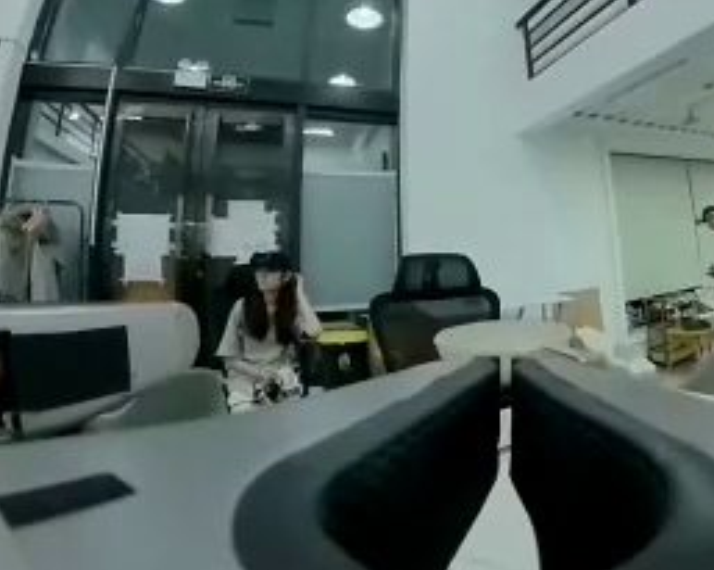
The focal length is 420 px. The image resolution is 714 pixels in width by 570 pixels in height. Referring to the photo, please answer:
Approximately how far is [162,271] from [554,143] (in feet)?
11.97

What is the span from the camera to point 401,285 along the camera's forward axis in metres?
1.59

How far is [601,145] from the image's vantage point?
3671mm

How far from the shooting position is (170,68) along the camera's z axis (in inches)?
137.32

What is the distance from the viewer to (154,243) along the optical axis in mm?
3514

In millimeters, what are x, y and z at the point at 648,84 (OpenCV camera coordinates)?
(2374, -1597, 2631)

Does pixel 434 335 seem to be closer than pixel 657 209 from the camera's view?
Yes

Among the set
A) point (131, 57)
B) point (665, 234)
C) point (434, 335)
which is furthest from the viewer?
point (665, 234)

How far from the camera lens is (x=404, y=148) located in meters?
3.49

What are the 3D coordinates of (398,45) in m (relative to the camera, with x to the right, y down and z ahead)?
(0.289, -2.291, 3.698)

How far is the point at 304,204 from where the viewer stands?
3.68m

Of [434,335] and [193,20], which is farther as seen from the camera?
[193,20]

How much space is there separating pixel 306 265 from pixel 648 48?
3.09m

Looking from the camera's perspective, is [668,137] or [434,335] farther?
[668,137]

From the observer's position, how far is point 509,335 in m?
0.95

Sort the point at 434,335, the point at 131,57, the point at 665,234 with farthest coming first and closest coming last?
the point at 665,234 → the point at 131,57 → the point at 434,335

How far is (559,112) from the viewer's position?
9.630ft

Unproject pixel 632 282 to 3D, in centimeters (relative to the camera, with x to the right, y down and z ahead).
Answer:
(283.3, 11.6, 387.2)

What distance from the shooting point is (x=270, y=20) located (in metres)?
3.58

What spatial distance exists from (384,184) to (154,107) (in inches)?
82.75

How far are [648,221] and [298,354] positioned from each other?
391.9 cm

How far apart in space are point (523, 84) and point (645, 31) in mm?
1526

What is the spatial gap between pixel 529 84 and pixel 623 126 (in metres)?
1.44
